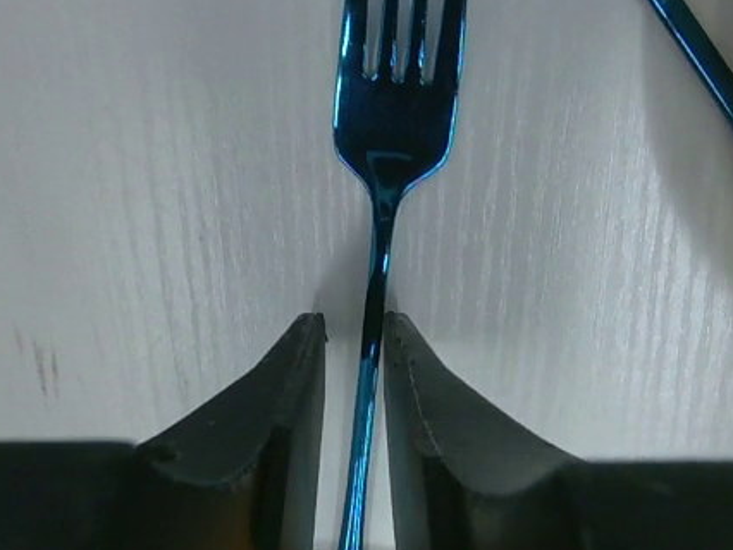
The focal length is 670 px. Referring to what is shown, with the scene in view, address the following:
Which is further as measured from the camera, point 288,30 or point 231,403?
point 288,30

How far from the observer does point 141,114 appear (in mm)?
133

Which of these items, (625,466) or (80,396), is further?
(80,396)

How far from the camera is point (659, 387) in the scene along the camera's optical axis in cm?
15.0

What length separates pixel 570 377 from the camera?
15.0 cm

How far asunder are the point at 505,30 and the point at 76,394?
5.01 inches

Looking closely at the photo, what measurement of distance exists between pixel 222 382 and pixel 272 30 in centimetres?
8.0

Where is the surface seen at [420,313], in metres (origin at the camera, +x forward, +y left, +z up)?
(0.147, -0.012, -0.008)

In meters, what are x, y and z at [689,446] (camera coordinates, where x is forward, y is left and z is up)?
(0.156, -0.073, -0.039)

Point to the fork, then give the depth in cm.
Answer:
(400, 109), 12.8 cm

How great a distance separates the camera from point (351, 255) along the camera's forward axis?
14.2 cm

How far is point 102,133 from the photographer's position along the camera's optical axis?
5.33 inches

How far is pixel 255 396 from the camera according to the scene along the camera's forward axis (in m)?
0.096

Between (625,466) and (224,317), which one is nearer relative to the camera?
(625,466)

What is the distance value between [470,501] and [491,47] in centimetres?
9.9

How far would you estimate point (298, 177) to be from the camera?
13.6cm

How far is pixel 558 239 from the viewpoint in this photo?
0.138m
